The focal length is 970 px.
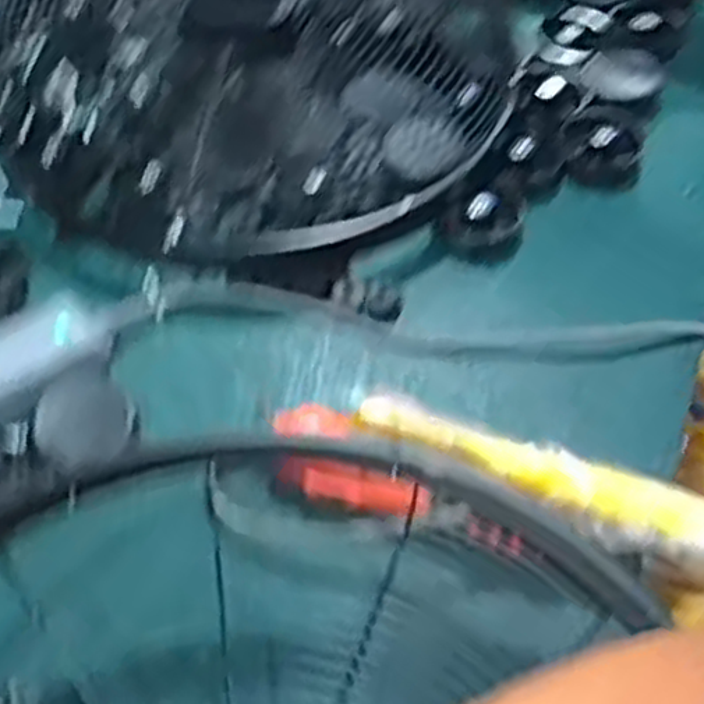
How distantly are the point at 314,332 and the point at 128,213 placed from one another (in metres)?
0.185

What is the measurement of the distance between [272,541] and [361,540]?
5.4cm

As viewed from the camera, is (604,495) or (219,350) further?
(219,350)

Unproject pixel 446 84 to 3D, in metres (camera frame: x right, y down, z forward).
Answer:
(0.078, -0.220, 0.803)

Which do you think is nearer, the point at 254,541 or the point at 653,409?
the point at 254,541

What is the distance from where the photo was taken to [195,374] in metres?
0.672

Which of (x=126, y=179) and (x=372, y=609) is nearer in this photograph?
(x=372, y=609)

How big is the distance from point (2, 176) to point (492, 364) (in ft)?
1.303

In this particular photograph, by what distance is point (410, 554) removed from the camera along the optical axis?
58.8 cm

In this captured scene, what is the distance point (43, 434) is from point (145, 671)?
162mm

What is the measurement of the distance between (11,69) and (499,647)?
0.604 meters

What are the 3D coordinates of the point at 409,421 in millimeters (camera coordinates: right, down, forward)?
(29, 36, 500)

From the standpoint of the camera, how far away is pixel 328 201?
2.517 ft

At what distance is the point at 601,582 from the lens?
1.589 ft

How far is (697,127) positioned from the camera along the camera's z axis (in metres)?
0.817

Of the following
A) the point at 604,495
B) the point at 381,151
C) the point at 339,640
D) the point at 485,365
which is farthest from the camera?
the point at 381,151

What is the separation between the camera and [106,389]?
2.088ft

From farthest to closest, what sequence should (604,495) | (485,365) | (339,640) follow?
(485,365), (339,640), (604,495)

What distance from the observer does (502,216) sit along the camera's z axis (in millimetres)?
734

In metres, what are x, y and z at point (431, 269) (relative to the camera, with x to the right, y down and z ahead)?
(0.058, -0.060, 0.711)

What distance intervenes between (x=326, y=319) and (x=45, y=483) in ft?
0.722

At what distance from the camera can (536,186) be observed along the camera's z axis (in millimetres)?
762

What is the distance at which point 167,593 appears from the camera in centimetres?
57.3
